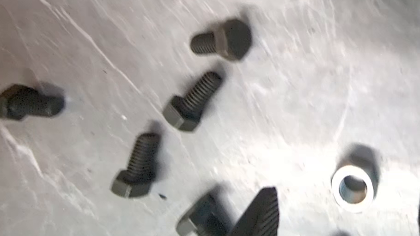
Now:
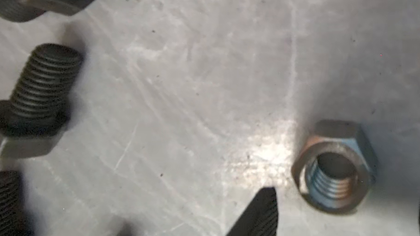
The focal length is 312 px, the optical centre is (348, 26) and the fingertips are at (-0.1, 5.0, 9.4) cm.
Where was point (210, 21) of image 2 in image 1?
[302, 83]
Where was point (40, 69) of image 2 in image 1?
[205, 84]
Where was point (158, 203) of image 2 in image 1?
[241, 177]
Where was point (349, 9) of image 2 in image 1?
[380, 99]
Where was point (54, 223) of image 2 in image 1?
[171, 172]
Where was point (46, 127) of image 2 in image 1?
[197, 117]
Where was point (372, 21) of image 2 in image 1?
[391, 109]
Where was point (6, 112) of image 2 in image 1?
[182, 103]
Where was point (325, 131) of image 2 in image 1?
[352, 162]
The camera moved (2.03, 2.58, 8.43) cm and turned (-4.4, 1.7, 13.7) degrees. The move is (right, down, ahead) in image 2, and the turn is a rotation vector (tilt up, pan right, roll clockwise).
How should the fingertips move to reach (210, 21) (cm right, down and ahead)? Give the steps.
Match in image 1: (302, 83)
Lens distortion: small
Without the rotation = (302, 83) rotated by (4.4, -1.7, -13.7) degrees = (305, 69)
Disparity in x = 305 - 210 = 95 px
Pixels from centre = 305 - 348 = -43 px
Depth = (focal length * move right - pixels from centre * move ahead) / disparity = (312 * 2.03 - (-43) * 8.43) / 95 = (633.36 - (-362.49)) / 95 = 995.85 / 95 = 10.5 cm
Right of the camera = (x - centre x) * depth / focal length = (210 - 348) * 10.5 / 312 = -4.6 cm
Down from the camera = (y - centre y) * depth / focal length = (21 - 26) * 10.5 / 312 = -0.2 cm
Offset = (right, down, depth) - fingertips = (-4.6, -0.2, 10.5) - (-0.1, 5.0, 9.4) = (-4.5, -5.2, 1.1) cm
If I closed now, would that point be between the fingertips? no
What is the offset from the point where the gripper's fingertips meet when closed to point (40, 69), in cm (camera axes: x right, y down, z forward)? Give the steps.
Match in image 1: (205, 84)
Lens distortion: small
Without the rotation = (205, 84) rotated by (4.4, -1.7, -13.7) degrees = (211, 93)
Disparity in x = 211 - 40 = 171 px
Pixels from centre = 211 - 348 = -137 px
Depth = (focal length * move right - pixels from centre * move ahead) / disparity = (312 * 2.03 - (-137) * 8.43) / 171 = (633.36 - (-1154.91)) / 171 = 1788.27 / 171 = 10.5 cm
Right of the camera = (x - centre x) * depth / focal length = (40 - 348) * 10.5 / 312 = -10.4 cm
Down from the camera = (y - centre y) * depth / focal length = (69 - 26) * 10.5 / 312 = 1.4 cm
Offset = (right, down, depth) - fingertips = (-10.4, 1.4, 10.5) - (-0.1, 5.0, 9.4) = (-10.3, -3.6, 1.1) cm
If I closed now, would that point be between the fingertips? no
